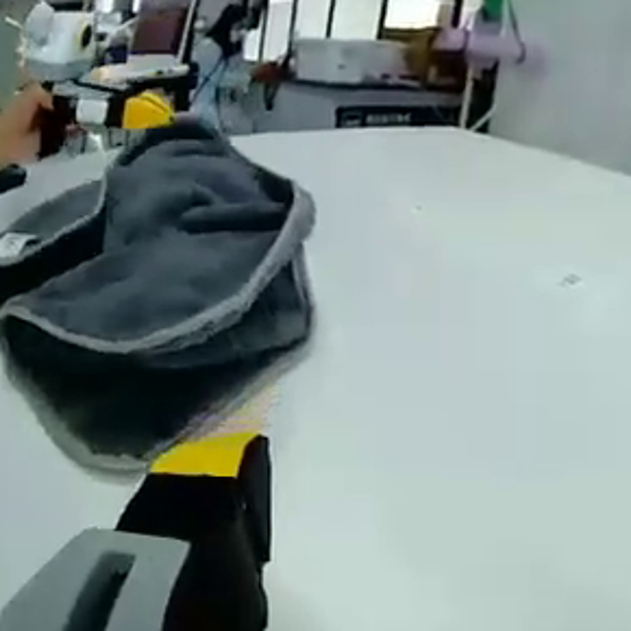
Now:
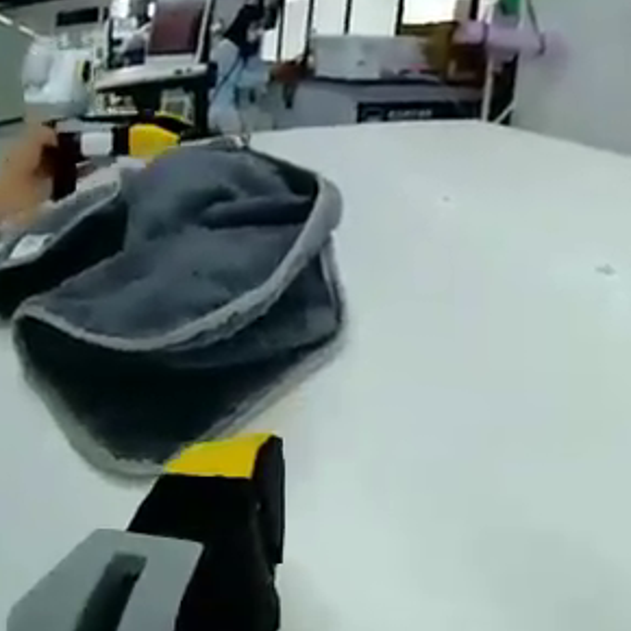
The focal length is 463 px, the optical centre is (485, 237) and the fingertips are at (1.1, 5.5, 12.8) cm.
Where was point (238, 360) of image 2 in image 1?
[211, 361]
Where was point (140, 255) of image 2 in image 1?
[119, 258]
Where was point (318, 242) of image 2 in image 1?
[291, 249]
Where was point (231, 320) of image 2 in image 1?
[207, 326]
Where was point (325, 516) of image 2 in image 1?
[308, 517]
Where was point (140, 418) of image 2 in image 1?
[118, 415]
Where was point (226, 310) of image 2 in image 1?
[202, 315]
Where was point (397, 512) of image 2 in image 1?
[369, 511]
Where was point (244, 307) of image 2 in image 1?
[220, 313]
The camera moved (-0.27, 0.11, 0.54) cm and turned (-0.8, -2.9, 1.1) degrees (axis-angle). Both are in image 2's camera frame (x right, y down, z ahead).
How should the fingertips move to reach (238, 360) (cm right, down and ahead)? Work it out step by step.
Same point in image 1: (211, 361)
Lens distortion: too large to triangulate
Estimated depth ≈ 18.5 cm
Right of the camera ≈ -11.4 cm
Down from the camera ≈ 5.6 cm
Offset = (right, down, depth) - fingertips = (-11.4, 5.6, 18.5) - (1.1, 5.5, 12.8) = (-12.5, 0.1, 5.7) cm
Would the fingertips close on that exact spot? no
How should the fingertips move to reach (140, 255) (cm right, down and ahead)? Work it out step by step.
Same point in image 1: (119, 258)
Lens distortion: too large to triangulate
Estimated depth ≈ 20.5 cm
Right of the camera ≈ -19.3 cm
Down from the camera ≈ 1.0 cm
Offset = (right, down, depth) - fingertips = (-19.3, 1.0, 20.5) - (1.1, 5.5, 12.8) = (-20.4, -4.5, 7.7) cm
Would the fingertips close on that exact spot? no
